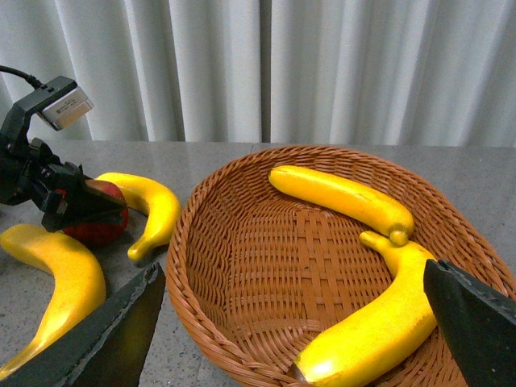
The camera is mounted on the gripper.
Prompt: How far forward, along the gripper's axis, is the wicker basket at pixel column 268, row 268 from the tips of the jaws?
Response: 16.4 cm

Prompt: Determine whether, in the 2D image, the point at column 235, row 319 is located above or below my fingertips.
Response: below

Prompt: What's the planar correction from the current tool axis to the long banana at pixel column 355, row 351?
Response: 5.3 cm right, 11.4 cm down

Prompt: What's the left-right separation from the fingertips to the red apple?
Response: 18.1 cm left

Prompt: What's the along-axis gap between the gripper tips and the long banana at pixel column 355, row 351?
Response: 5.0 cm

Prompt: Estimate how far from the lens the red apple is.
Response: 34.8 cm

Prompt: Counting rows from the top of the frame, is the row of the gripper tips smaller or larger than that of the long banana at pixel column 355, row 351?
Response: smaller

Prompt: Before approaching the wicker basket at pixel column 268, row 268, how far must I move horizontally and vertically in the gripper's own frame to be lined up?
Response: 0.1 cm right, 14.9 cm down

